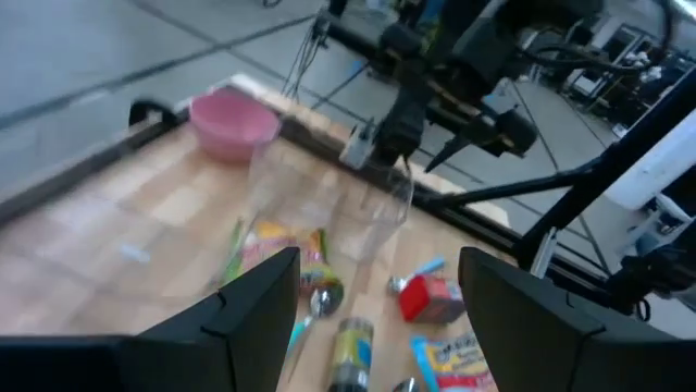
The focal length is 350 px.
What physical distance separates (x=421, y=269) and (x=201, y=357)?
589 mm

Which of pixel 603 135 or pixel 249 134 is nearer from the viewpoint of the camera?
pixel 249 134

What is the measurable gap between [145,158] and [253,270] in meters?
0.55

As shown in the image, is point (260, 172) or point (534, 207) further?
point (534, 207)

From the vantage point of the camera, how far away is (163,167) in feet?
1.80

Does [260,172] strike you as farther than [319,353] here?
Yes

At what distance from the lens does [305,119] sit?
82.0 centimetres

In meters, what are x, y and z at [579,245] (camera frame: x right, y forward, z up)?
(1.918, 2.938, -0.388)

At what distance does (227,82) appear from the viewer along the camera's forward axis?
803 millimetres

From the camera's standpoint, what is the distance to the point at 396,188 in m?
0.75

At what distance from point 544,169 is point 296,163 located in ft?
12.31

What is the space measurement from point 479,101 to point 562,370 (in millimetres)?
336

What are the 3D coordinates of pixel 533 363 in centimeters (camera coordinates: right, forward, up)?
(3.7, 7.1, -3.3)

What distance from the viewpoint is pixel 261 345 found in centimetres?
7.3

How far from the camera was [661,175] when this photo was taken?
3502 millimetres

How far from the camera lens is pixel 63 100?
1748 millimetres

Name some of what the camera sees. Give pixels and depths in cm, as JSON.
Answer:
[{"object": "pink bowl", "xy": [232, 120], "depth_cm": 65.7}]

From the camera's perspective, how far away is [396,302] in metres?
0.54
